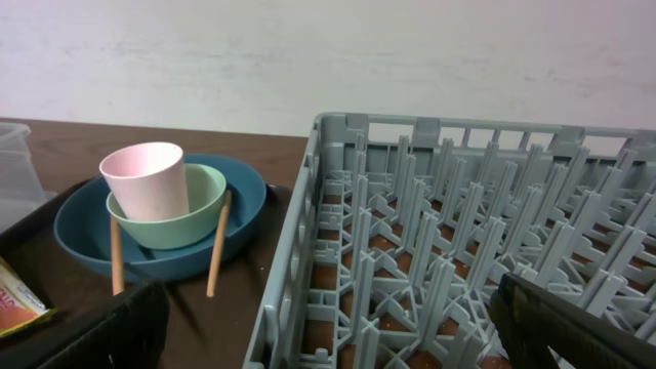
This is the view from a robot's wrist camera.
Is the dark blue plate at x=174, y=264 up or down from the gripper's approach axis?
down
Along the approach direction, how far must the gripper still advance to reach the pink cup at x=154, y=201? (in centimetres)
20.6 cm
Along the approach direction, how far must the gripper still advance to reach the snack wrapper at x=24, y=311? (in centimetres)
13.0 cm
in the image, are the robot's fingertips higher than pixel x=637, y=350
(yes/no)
yes
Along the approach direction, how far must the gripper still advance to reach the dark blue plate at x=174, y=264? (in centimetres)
15.4 cm
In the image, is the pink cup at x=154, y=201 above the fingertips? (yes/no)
yes
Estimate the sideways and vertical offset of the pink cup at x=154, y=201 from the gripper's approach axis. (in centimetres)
left 16.4 cm / down 7.5 cm
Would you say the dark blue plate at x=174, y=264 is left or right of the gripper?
left
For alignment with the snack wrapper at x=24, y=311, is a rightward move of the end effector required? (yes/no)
no
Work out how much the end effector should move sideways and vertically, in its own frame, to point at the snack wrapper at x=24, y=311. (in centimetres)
left 24.8 cm / down 13.7 cm
